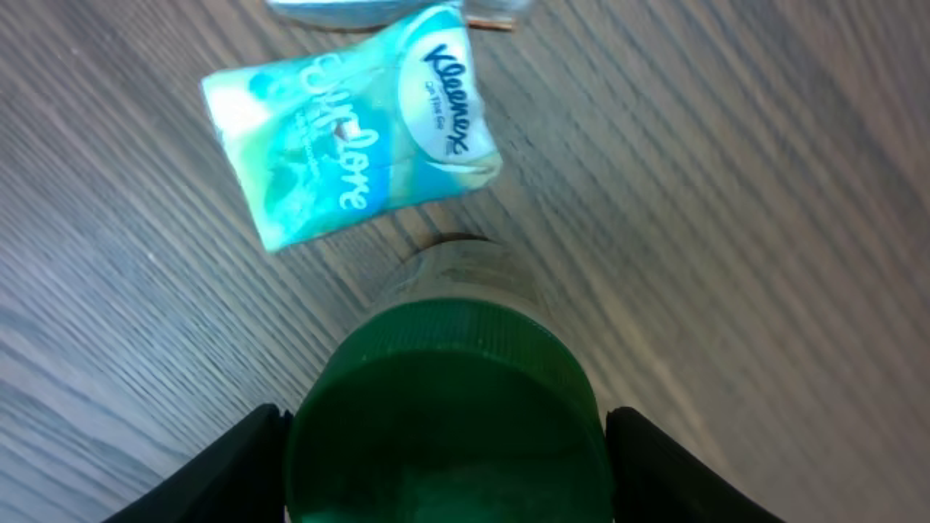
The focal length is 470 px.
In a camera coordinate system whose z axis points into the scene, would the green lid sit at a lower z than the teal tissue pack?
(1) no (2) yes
(2)
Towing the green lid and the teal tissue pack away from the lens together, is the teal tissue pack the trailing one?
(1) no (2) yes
(1)
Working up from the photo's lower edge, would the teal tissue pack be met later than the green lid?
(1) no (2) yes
(2)
